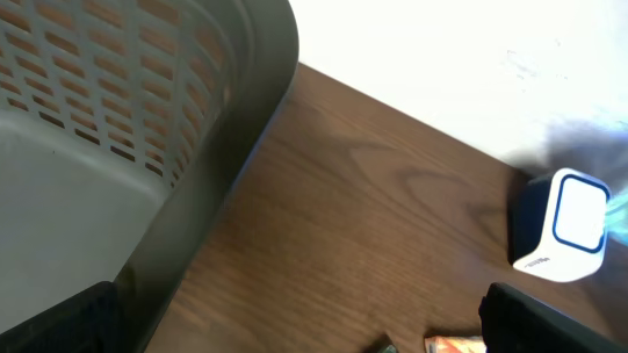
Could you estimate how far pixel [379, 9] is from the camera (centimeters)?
42.4
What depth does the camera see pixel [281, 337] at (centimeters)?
37.0
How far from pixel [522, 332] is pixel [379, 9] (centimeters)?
41.1
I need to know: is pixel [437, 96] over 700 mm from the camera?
no
